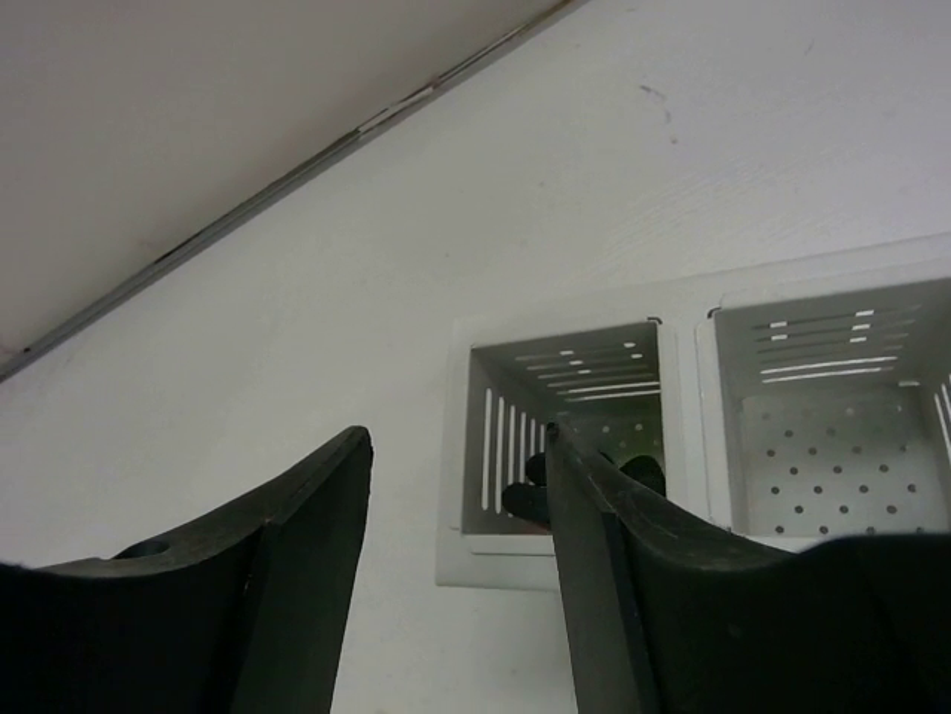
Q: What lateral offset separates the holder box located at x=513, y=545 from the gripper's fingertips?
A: right 1.7 centimetres
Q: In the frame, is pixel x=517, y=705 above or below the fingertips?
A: below
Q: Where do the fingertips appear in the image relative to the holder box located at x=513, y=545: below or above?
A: above
